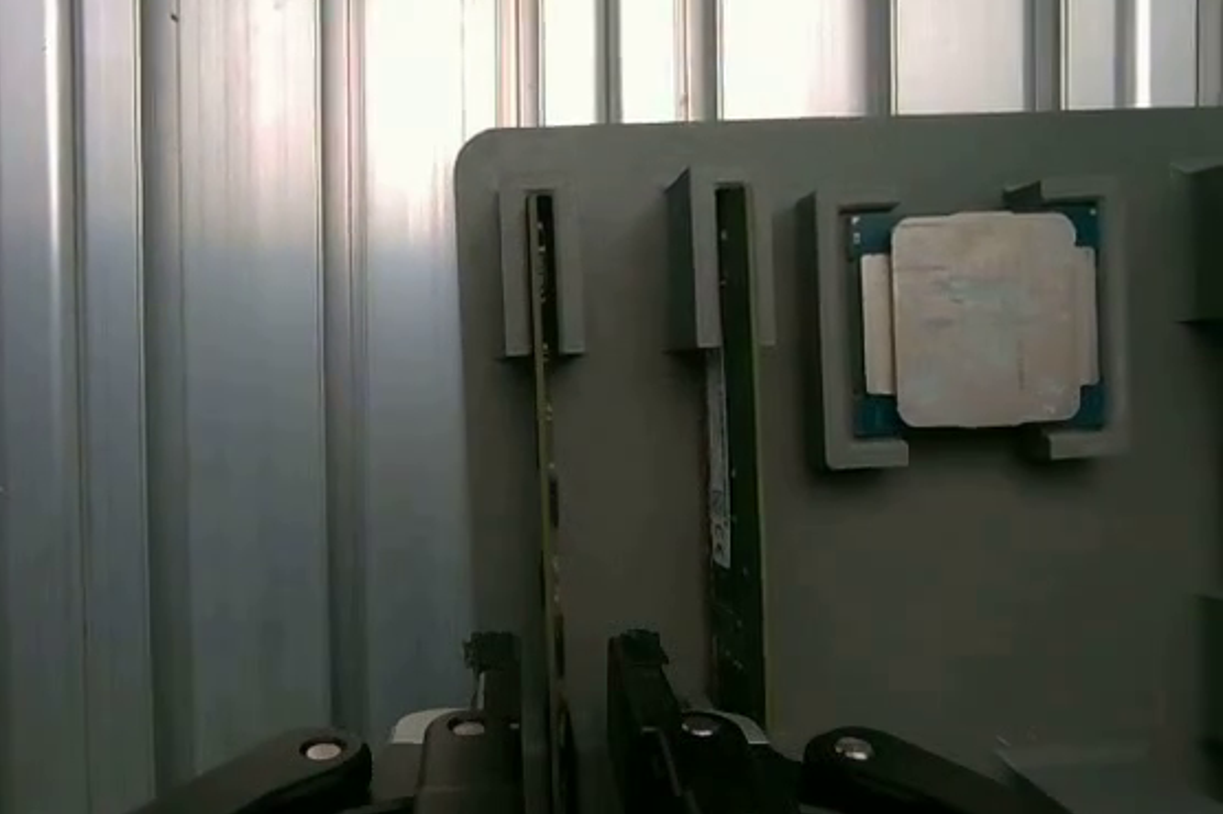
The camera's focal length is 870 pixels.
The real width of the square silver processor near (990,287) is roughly 4.3 cm.
